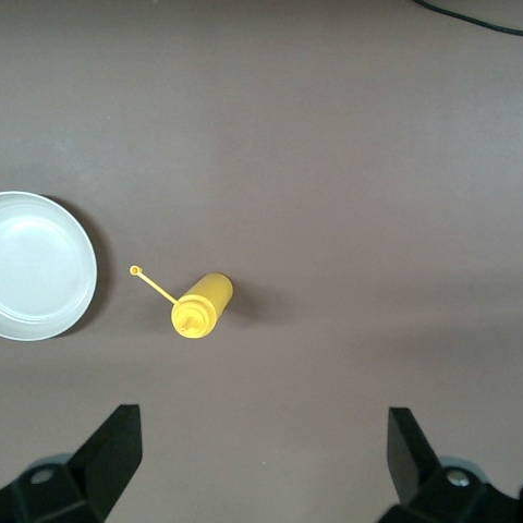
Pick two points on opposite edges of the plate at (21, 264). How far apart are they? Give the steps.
Real size ≈ 20.0 cm
Edge pixels: (20, 192), (20, 340)
Size in the image = 340 - 192 = 148 px
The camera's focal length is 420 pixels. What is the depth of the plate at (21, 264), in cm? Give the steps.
Distance = focal length × real size / size in the image = 420 × 20.0 / 148 = 56.8 cm
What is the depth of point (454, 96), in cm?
54.9
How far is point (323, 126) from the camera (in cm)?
55.2
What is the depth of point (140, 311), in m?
0.587
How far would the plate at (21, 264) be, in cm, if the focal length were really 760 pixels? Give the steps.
Distance = focal length × real size / size in the image = 760 × 20.0 / 148 = 102.7 cm
